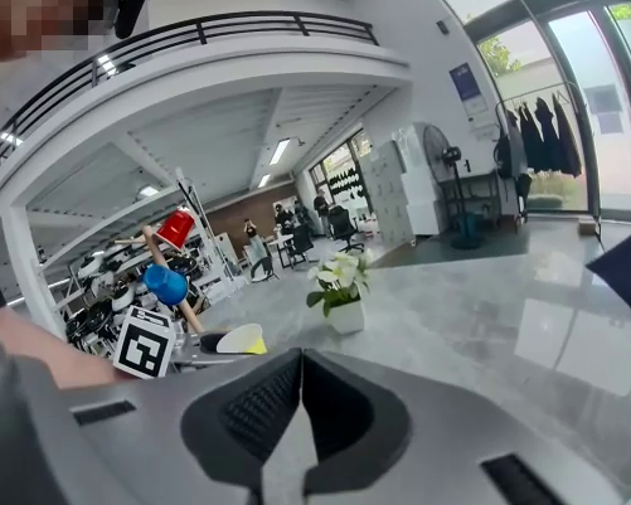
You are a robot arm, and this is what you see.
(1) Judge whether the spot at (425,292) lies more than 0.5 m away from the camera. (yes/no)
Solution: no
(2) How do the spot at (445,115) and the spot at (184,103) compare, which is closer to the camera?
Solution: spot at (184,103)
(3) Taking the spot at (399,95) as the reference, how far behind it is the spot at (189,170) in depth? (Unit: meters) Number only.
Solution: 0.74
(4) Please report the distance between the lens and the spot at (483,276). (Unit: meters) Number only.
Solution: 0.33
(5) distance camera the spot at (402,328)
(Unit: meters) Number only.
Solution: 0.30
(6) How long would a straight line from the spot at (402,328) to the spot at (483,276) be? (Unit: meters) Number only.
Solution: 0.22
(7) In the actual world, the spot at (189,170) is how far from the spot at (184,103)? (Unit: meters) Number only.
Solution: 2.31
